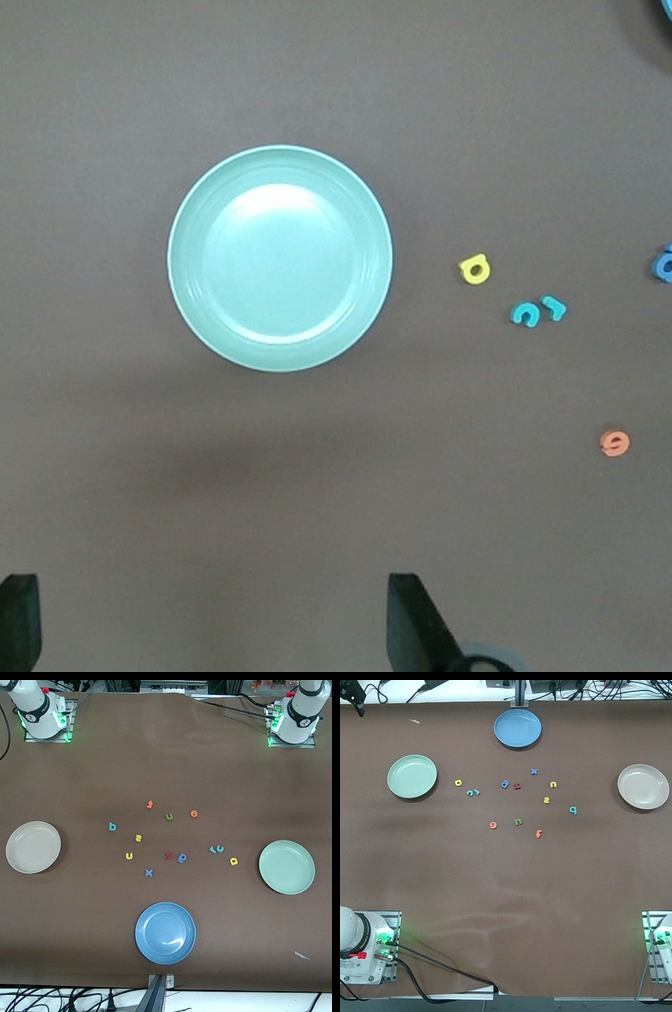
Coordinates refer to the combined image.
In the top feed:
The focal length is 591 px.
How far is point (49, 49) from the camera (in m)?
0.502
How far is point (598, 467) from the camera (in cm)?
59.4
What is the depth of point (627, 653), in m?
0.639
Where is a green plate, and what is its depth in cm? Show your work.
Position in the image: (279, 259)
Edge pixels: (166, 258), (392, 258)
Size in pixels = 392 - 166 = 226 px
Real size ~ 19.9 cm
Depth = focal length * real size / size in pixels = 591 * 19.9 / 226 = 52.0 cm
